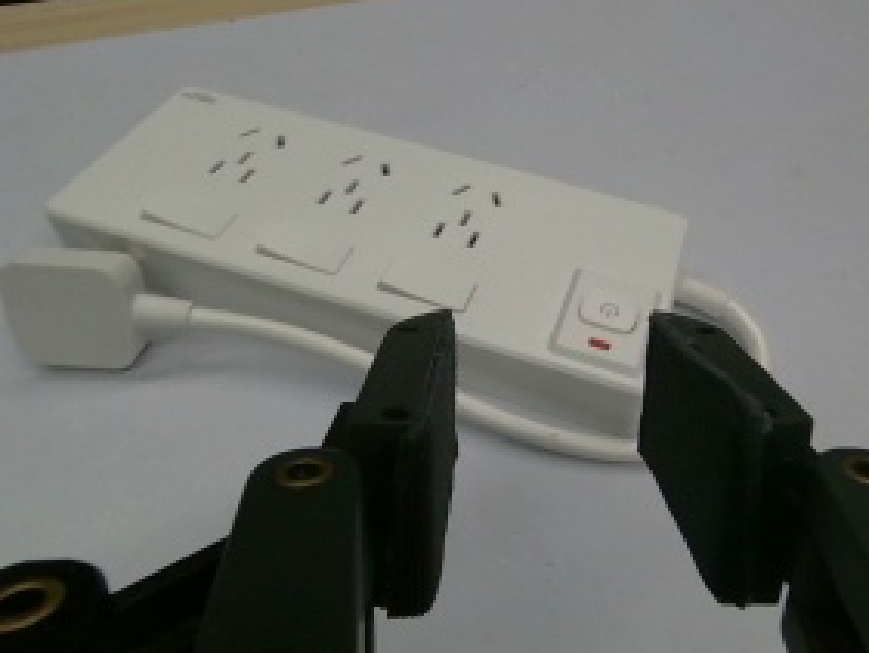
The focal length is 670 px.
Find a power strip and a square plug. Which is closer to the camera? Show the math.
Power strip: at (378, 261), depth ≈ 22.2 cm
Square plug: at (75, 304), depth ≈ 20.1 cm
Depths: 20.1 < 22.2
Closer: square plug
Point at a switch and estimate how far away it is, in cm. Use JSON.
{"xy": [604, 320], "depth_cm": 21.1}
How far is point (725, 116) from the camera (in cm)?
33.3
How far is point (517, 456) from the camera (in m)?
0.21
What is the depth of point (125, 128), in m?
0.29
